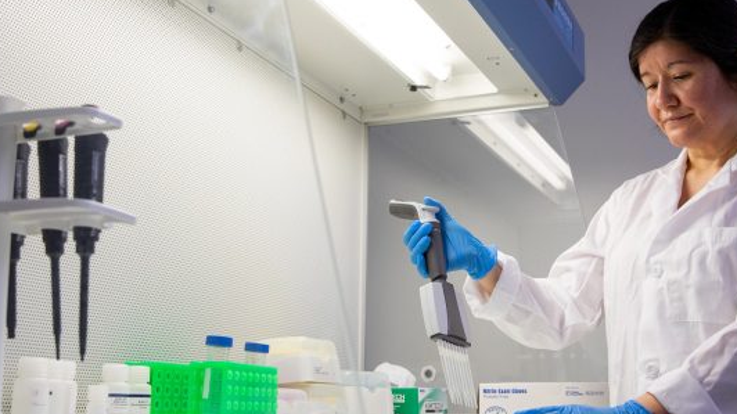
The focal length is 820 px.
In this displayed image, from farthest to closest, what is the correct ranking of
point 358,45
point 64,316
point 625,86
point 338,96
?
point 625,86 > point 338,96 > point 358,45 > point 64,316

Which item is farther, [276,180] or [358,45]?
[358,45]

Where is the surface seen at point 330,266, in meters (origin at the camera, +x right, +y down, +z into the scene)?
(-0.04, 0.06, 0.84)

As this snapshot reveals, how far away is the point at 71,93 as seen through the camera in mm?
1066

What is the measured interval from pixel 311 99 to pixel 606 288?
0.72 metres

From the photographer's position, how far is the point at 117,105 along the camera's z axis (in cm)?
106

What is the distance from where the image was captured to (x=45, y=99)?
1.04 m

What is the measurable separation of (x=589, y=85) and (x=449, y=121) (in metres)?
0.97

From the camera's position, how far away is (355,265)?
6.39 feet

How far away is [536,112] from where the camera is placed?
1909mm

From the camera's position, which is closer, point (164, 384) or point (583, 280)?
point (164, 384)

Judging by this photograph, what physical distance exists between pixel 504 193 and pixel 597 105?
937 millimetres

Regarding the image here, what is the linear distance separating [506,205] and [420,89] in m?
0.34

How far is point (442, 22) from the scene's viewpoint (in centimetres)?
145

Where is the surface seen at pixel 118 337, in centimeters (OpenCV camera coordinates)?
(-32, 16, 106)

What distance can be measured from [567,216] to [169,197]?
1.10 meters

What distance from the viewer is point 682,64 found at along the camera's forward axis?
154 centimetres

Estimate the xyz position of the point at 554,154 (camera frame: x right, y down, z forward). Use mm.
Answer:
(454, -128, 1974)

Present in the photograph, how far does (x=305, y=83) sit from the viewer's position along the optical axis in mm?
1620

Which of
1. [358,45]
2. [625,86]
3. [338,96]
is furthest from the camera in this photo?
[625,86]

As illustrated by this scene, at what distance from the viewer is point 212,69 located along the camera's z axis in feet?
3.83

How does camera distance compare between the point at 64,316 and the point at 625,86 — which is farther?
the point at 625,86

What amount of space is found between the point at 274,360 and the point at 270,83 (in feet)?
1.17
